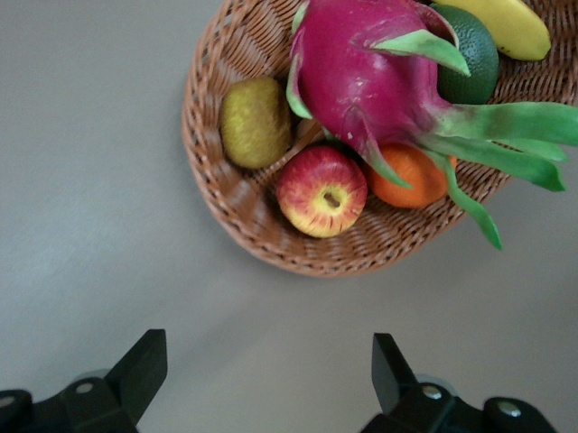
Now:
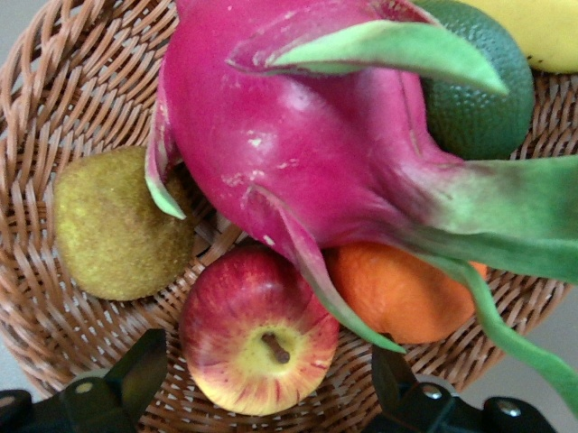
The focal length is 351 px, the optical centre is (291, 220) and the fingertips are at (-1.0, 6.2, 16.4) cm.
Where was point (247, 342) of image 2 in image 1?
[319, 193]
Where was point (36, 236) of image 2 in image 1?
[211, 124]
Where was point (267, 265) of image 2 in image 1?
[334, 153]
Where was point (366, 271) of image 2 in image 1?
[393, 161]
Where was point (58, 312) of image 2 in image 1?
[217, 168]
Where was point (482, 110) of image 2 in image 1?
[467, 79]
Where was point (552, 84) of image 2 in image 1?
[516, 65]
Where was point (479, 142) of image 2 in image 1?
[462, 97]
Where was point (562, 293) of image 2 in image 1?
[494, 191]
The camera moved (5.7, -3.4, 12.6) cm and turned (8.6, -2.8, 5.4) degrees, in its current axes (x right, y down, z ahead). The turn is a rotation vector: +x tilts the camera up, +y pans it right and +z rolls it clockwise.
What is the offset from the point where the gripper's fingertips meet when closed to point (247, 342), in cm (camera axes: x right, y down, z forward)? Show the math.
Match in image 1: (319, 193)
Lens distortion: small
With the camera's turn undone = (319, 193) rotated by (-8.6, 2.8, -5.4) degrees = (336, 242)
Shift in y = 242 − 342 = -100 px
Pixels from centre = 242 − 220 = 22 px
Depth = (focal length × move down − pixels from centre × move ahead) / shift = (351 × (-3.4) − 22 × 12.6) / (-100) = (-1193.4 − 277.2) / (-100) = -1470.6 / (-100) = 14.7 cm
Right of the camera = (x − centre x) × depth / focal length = (247 − 291) × 14.7 / 351 = -1.8 cm
Down from the camera = (y − centre y) × depth / focal length = (342 − 220) × 14.7 / 351 = 5.1 cm
Offset = (right, down, depth) − fingertips = (-1.8, 5.1, 14.7) − (-1.0, 6.2, 16.4) = (-0.8, -1.1, -1.7) cm
Between the fingers? maybe
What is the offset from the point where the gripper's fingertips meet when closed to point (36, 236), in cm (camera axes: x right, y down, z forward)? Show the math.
Match in image 1: (211, 124)
Lens distortion: small
With the camera's turn undone = (211, 124) rotated by (-8.6, 2.8, -5.4) degrees = (225, 186)
Shift in x = 225 − 36 = 189 px
Pixels from centre = 225 − 291 = -66 px
Depth = (focal length × move right − pixels from centre × move ahead) / shift = (351 × 5.7 − (-66) × 12.6) / 189 = (2000.7 − (-831.6)) / 189 = 2832.3 / 189 = 15.0 cm
Right of the camera = (x − centre x) × depth / focal length = (36 − 291) × 15.0 / 351 = -10.9 cm
Down from the camera = (y − centre y) × depth / focal length = (236 − 220) × 15.0 / 351 = 0.7 cm
Offset = (right, down, depth) − fingertips = (-10.9, 0.7, 15.0) − (-1.0, 6.2, 16.4) = (-9.9, -5.5, -1.4) cm
Between the fingers? no
